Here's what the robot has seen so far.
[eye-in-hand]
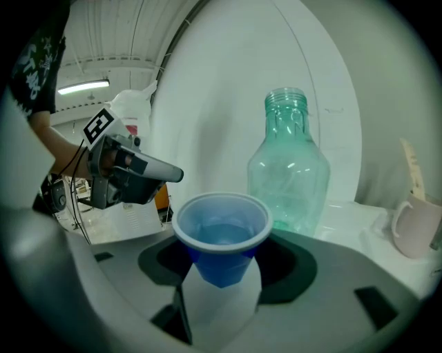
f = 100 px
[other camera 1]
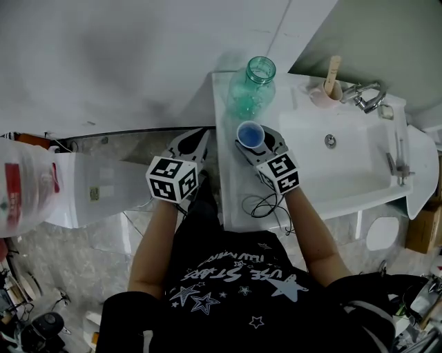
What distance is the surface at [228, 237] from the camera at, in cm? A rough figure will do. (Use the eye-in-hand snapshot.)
10
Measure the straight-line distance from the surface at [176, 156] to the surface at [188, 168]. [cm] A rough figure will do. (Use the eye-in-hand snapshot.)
27
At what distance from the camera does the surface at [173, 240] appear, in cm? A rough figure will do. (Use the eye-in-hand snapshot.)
6
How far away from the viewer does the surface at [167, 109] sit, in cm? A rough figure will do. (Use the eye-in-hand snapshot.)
104
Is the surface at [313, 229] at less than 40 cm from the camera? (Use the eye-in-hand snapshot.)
yes
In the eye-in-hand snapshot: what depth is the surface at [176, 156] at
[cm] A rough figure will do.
89
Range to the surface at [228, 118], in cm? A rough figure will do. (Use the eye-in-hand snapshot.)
37
